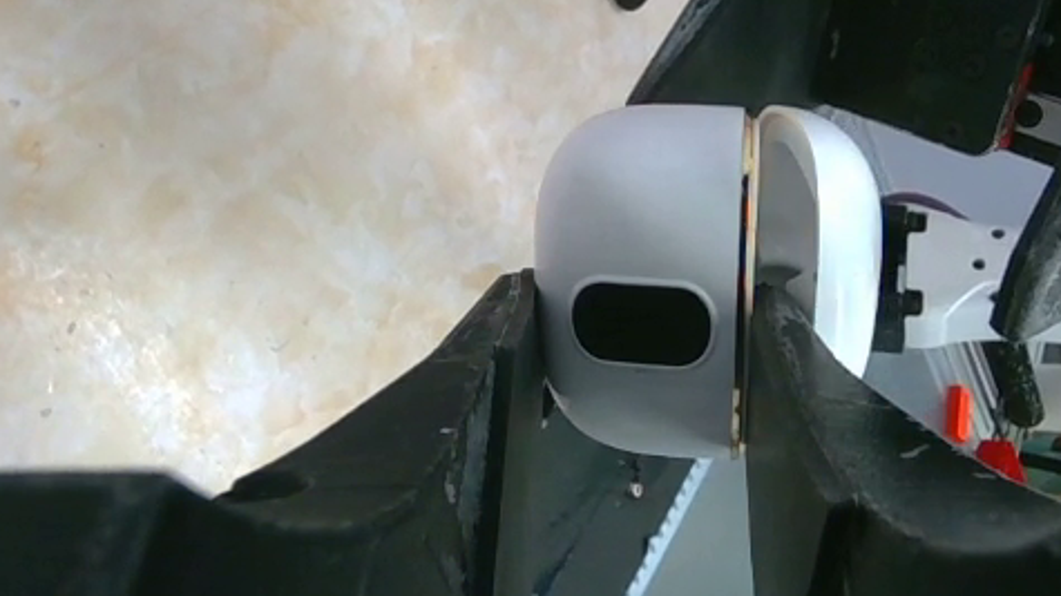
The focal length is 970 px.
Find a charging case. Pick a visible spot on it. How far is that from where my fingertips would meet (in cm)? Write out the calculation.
Where the fingertips would meet: pixel (641, 308), depth: about 14.9 cm
Charging case: pixel (706, 204), depth: about 12.4 cm
Ahead = object depth - fingertip depth = 12.4 - 14.9 = -2.5 cm
Right of the fingertips: about 0.8 cm
Down from the fingertips: about -1.7 cm
Straight-line distance = sqrt(ahead^2 + right^2 + down^2) = sqrt((-2.5)^2 + 0.8^2 + (-1.7)^2) = 3.1 cm
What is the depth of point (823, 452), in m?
0.083
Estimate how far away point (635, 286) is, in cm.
12.6
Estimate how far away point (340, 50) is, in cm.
43.2
